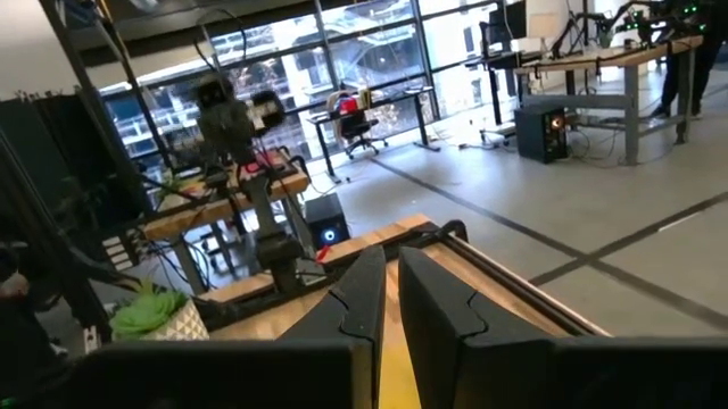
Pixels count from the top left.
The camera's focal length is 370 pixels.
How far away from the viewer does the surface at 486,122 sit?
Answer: Its depth is about 4.974 metres.
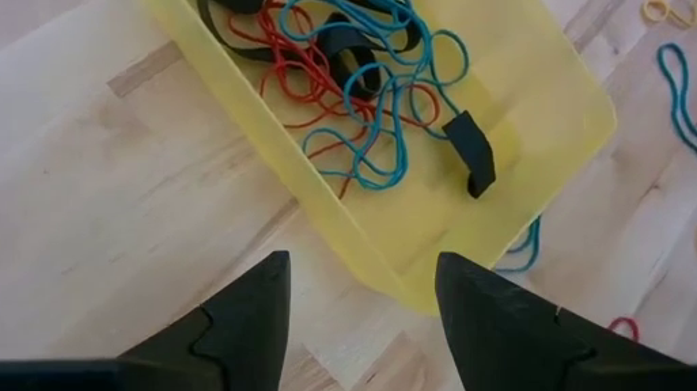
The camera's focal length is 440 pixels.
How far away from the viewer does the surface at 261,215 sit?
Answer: Its depth is about 0.249 metres.
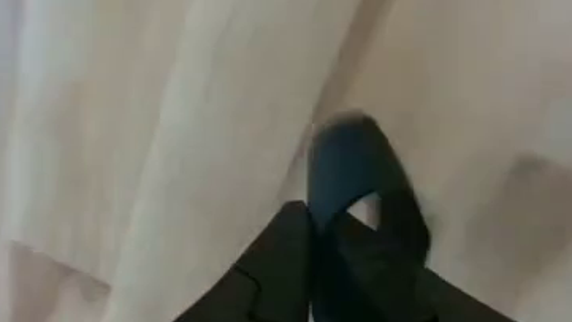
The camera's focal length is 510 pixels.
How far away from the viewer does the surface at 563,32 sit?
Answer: Its depth is about 0.109 metres.
